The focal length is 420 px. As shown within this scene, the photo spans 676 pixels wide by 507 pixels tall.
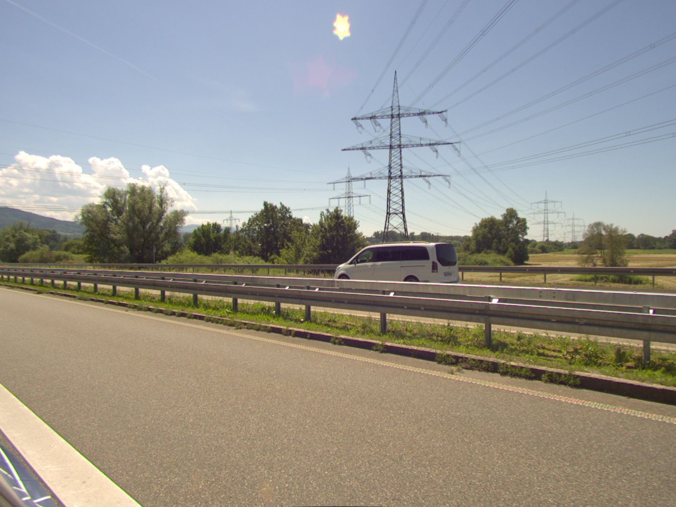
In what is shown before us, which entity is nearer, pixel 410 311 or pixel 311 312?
pixel 410 311

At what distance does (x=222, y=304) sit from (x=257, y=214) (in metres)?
67.9

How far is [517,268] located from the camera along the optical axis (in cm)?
1343

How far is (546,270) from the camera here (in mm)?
18731

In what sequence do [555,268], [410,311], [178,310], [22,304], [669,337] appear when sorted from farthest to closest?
[555,268]
[22,304]
[178,310]
[410,311]
[669,337]

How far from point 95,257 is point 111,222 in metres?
9.48

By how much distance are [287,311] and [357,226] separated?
3370cm

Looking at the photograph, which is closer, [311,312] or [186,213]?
[311,312]

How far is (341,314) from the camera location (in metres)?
9.83

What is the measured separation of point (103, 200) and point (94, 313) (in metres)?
74.6

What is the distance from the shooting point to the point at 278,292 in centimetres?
917

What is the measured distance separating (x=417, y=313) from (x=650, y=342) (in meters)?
3.05

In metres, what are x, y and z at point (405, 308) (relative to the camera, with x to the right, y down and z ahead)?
(1.13, 0.89, 7.04)

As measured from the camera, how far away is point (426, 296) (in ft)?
24.6

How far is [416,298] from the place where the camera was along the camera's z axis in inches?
278

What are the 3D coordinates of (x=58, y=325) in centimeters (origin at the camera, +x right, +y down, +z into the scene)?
(-646, 161, 982)

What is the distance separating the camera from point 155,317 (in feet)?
35.9

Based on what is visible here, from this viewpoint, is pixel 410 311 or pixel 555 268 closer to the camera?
pixel 410 311

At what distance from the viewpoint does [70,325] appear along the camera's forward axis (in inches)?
382

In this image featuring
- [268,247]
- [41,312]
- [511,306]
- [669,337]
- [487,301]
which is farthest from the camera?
[268,247]

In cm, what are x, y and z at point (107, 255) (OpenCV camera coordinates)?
(-3948, 40, 7278)

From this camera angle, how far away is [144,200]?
72831mm

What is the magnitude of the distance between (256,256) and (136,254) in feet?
72.8
